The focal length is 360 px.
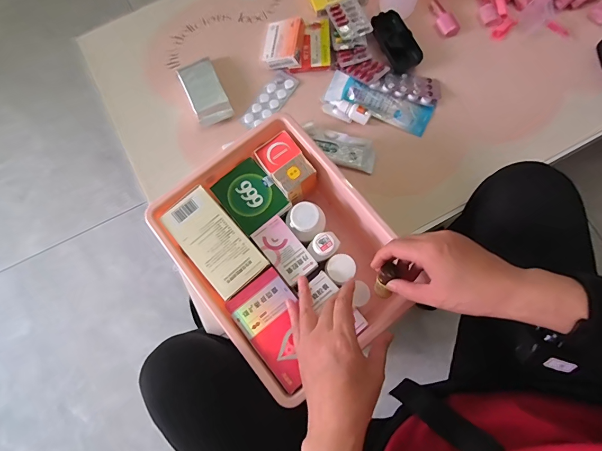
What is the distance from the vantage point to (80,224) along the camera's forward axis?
3.081ft

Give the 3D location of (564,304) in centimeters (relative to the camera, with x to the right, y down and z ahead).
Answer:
(21.9, 6.6, 29.7)

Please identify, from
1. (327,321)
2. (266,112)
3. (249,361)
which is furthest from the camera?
(266,112)

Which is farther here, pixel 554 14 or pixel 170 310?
pixel 170 310

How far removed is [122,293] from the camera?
0.884 m

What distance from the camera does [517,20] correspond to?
2.053ft

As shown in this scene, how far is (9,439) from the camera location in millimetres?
838

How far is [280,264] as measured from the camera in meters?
0.459

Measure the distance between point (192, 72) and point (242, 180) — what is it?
0.799ft

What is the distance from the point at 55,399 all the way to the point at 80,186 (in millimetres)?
524

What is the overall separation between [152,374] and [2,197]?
0.848 metres

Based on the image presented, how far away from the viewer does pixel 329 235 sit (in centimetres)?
45.6

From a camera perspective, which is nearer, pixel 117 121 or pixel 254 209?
pixel 254 209

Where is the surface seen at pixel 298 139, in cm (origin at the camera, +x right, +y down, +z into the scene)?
(-0.4, -11.7, 48.9)

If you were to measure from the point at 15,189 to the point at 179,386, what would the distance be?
2.839 ft

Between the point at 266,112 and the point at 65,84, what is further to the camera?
the point at 65,84

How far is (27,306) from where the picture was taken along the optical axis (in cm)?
89.0

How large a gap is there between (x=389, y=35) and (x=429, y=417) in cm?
58.0

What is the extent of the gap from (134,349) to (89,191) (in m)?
0.433

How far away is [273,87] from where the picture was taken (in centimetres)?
61.4

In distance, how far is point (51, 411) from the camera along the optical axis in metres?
0.840

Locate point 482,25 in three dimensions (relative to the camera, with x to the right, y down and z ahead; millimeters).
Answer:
(318, -350, 624)

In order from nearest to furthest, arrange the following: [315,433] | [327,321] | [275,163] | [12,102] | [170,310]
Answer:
[315,433]
[327,321]
[275,163]
[170,310]
[12,102]
